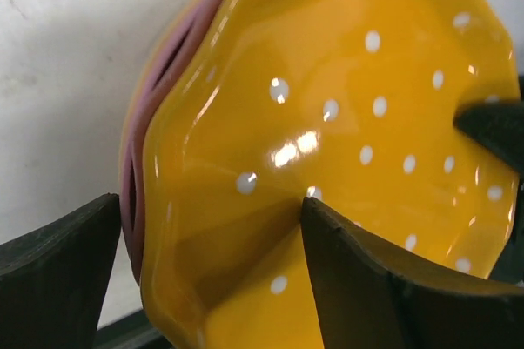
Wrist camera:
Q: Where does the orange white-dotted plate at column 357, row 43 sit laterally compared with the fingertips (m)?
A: Roughly 0.058 metres right for the orange white-dotted plate at column 357, row 43.
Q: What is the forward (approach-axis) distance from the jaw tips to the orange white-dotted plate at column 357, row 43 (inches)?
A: Close to 1.9 inches.
